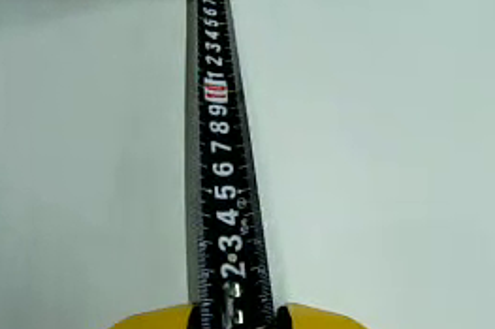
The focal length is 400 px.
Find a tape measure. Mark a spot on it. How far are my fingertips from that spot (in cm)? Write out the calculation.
Where the fingertips would meet: at (252, 293), depth ≈ 12.5 cm
Tape measure: at (228, 234), depth ≈ 12.8 cm
Ahead = object depth - fingertip depth = 12.8 - 12.5 = 0.3 cm
Right of the fingertips ≈ -0.8 cm
Down from the fingertips ≈ -2.1 cm
Distance = √(ahead² + right² + down²) = √(0.3² + (-0.8)² + (-2.1)²) = 2.3 cm
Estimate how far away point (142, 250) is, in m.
0.141
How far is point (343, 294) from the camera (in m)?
0.133
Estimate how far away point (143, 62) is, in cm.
20.3
